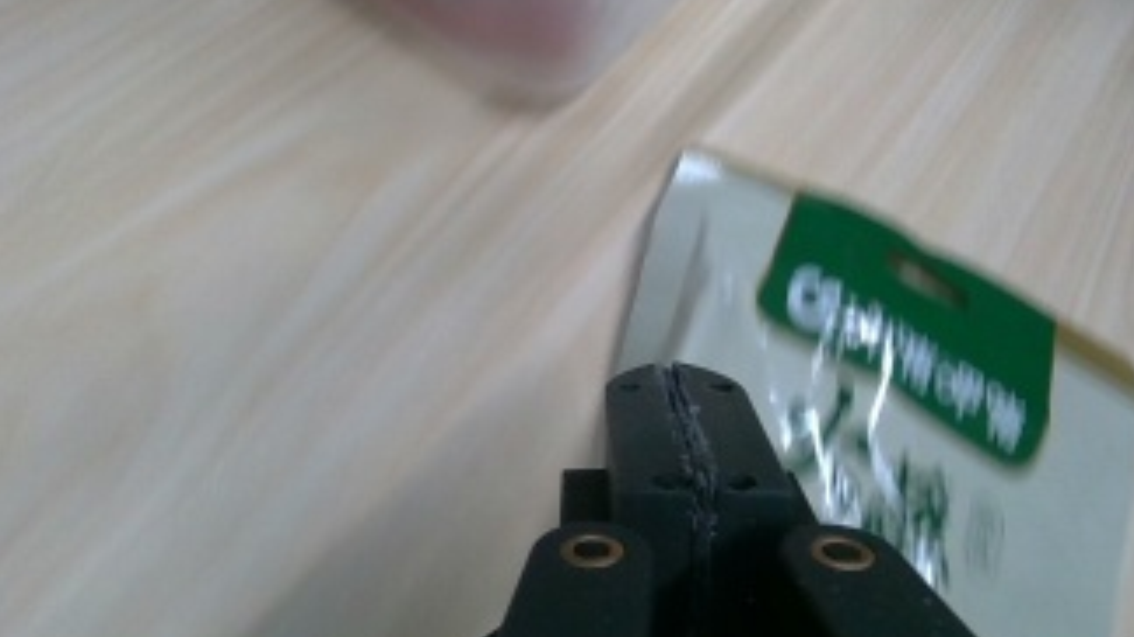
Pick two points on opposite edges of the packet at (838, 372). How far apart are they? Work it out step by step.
Real size ~ 12.8 cm
Edges: (646, 254), (1123, 548)
Size in the image = sqrt((1123 - 646)**2 + (548 - 254)**2) = 560 px
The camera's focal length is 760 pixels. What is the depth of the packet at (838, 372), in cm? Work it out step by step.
Distance from the camera = focal length * real size / size in the image = 760 * 12.8 / 560 = 17.4 cm
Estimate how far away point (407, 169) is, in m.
0.175
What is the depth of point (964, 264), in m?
0.192
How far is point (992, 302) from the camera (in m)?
0.187
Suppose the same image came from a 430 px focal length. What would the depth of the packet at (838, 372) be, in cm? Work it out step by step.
Distance from the camera = focal length * real size / size in the image = 430 * 12.8 / 560 = 9.8 cm
